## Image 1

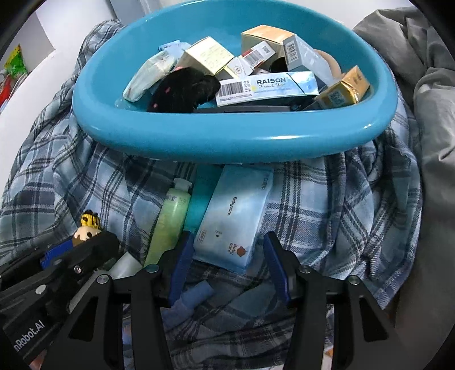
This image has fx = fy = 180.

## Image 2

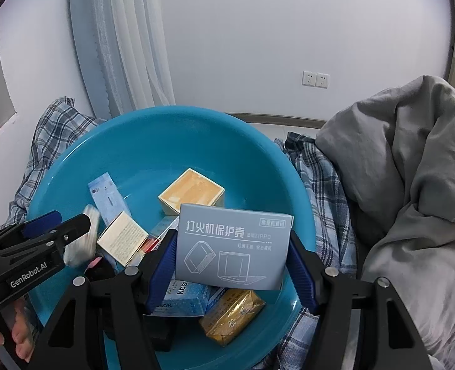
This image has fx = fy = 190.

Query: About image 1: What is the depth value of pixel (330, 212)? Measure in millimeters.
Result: 124 mm
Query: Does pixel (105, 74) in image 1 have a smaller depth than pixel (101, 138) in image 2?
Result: yes
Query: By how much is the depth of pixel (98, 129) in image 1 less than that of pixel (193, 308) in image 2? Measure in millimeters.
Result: 74 mm
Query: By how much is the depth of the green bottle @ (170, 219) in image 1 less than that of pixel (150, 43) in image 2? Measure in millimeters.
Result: 437 mm
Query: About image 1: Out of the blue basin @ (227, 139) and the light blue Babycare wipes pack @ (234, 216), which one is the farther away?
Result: the light blue Babycare wipes pack
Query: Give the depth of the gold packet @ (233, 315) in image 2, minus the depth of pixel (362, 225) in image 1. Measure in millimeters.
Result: 26 mm
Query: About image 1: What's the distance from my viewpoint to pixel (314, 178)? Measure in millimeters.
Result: 140 mm
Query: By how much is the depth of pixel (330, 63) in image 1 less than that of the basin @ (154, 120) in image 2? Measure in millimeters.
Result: 117 mm
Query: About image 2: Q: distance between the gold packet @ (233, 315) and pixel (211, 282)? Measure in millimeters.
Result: 52 mm
